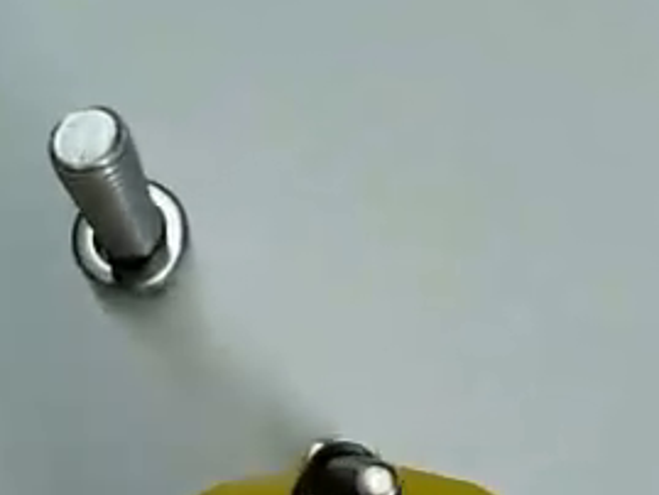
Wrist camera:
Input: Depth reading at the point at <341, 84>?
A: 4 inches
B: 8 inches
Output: B
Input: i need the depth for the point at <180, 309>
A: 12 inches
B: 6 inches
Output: B
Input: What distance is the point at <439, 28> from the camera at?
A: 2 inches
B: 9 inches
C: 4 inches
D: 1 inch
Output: B
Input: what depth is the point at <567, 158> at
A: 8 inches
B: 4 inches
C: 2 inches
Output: A
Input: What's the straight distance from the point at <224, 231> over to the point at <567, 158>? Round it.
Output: 6 inches.
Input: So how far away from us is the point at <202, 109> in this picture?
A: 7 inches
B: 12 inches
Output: A
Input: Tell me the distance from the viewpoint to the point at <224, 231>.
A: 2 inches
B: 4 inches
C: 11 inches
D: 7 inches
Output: D
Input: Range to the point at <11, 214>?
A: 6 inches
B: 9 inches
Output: A
